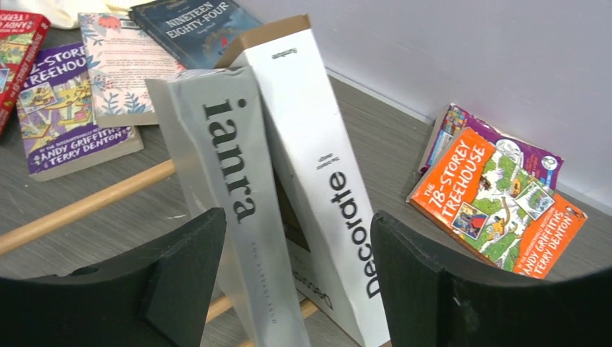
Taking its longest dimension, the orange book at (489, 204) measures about 200 millimeters.
